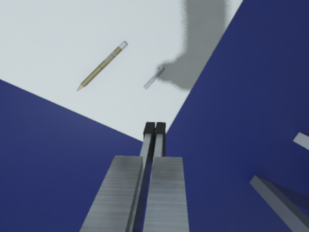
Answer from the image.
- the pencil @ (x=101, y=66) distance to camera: 34.6 centimetres.
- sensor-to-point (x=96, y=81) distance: 36.1 centimetres.
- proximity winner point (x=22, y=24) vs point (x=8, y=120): Point (x=22, y=24).
